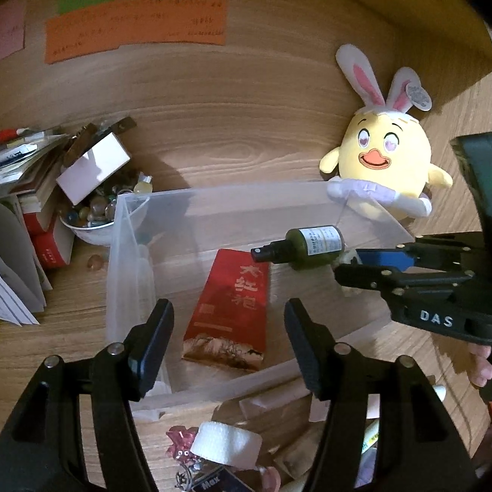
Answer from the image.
What's the yellow-green bottle at (310, 246)'s width?
3.9 centimeters.

Find the true width of the red packet.
5.5 centimeters.

Tell me the distance from the viewpoint to the red packet.
15.3 centimeters.

From where this photo was taken, how far away is the yellow plush chick at (384, 154)?
24.3 centimeters.

